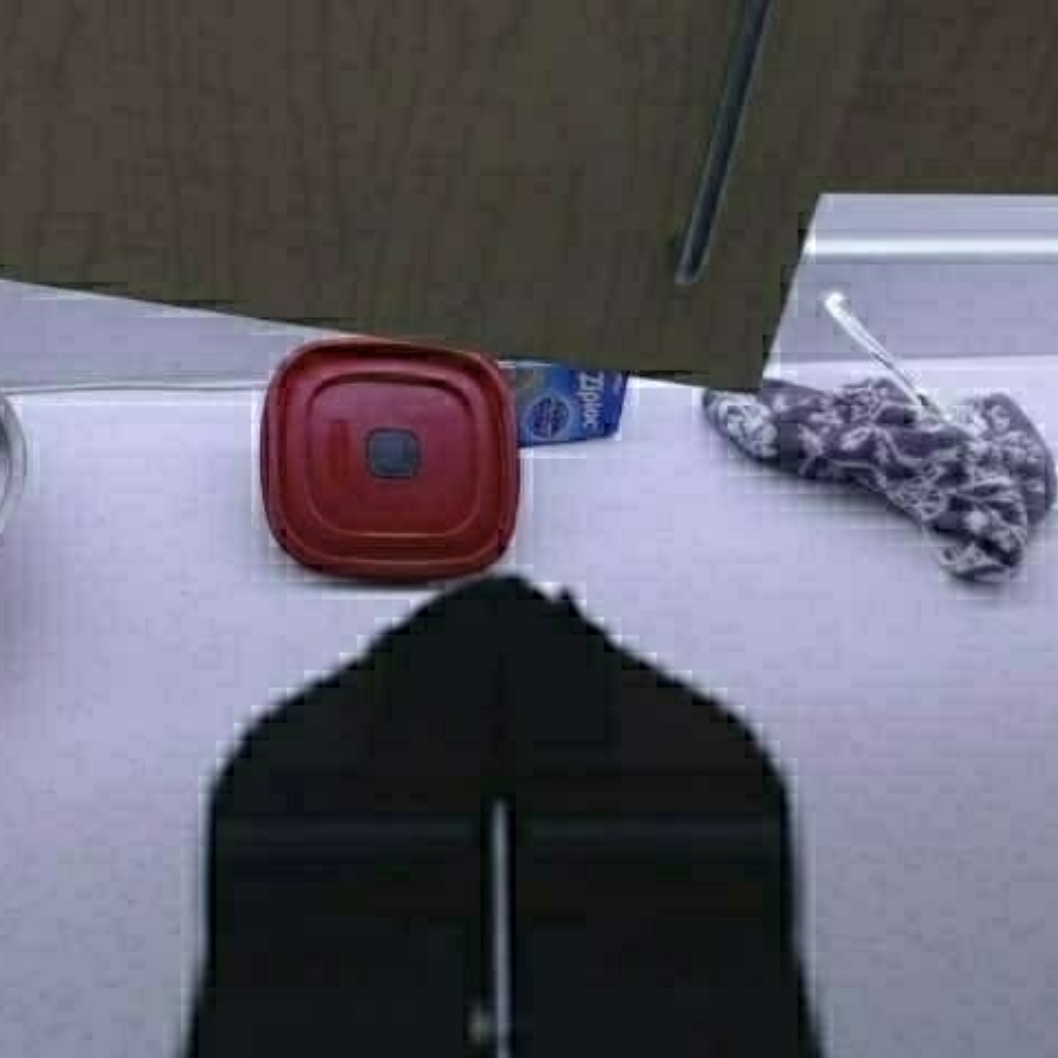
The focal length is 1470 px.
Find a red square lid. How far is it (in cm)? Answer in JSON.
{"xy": [391, 463], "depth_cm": 79.2}
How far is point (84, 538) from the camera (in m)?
0.754
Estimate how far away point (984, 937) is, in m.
0.644
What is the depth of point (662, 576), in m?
0.803
